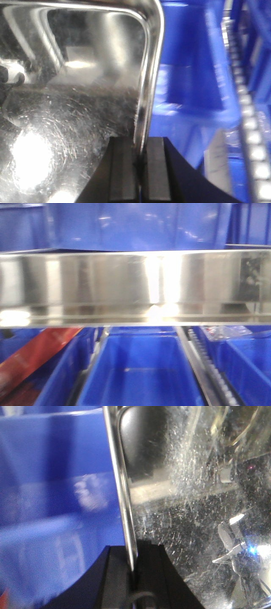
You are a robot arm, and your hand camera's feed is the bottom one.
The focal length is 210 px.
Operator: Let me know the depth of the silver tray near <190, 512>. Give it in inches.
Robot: The silver tray near <190, 512> sits 6.6 inches from the camera.
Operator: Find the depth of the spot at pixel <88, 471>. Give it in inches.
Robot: The camera depth at the spot at pixel <88, 471> is 21.0 inches.
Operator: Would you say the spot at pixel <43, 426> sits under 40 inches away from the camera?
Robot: Yes.
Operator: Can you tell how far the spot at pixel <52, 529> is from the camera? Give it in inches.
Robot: From the lens, the spot at pixel <52, 529> is about 9.3 inches away.
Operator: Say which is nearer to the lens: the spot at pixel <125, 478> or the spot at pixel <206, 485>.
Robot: Looking at the spot at pixel <125, 478> and the spot at pixel <206, 485>, what sits nearer the lens is the spot at pixel <125, 478>.
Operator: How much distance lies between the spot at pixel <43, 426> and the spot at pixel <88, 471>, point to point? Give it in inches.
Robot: As the crow flies, the spot at pixel <43, 426> to the spot at pixel <88, 471> is 5.7 inches.
